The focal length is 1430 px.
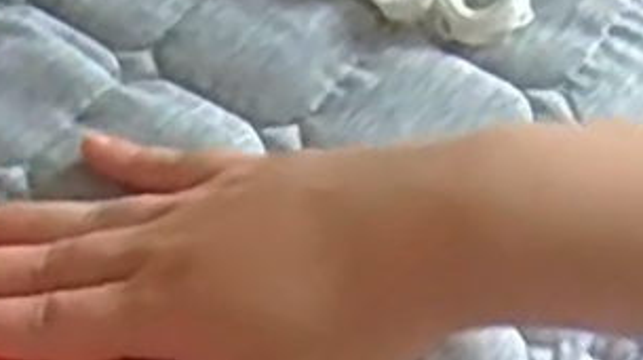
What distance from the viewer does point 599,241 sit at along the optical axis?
0.385 m

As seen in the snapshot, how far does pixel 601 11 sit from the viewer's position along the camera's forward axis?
0.505 meters

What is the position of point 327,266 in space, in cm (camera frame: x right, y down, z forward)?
(0.2, 2.4, 39.2)

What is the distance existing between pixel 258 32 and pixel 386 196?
0.444ft

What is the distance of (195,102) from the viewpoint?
1.625 ft

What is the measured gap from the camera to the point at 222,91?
49.6 centimetres

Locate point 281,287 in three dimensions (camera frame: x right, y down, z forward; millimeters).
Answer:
(-11, 30, 396)

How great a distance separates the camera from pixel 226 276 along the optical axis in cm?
40.5

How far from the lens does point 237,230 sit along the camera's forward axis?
0.407 m

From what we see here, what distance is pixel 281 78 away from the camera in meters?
0.494

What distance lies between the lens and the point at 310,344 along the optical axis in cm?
39.6

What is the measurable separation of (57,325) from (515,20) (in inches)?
7.55

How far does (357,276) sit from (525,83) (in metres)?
0.132

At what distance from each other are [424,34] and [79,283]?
0.157 metres

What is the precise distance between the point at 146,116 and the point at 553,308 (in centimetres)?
16.9

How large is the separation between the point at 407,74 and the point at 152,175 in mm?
96

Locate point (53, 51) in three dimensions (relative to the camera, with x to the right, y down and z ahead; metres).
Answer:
(-0.096, -0.046, 0.510)

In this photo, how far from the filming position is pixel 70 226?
0.454 m
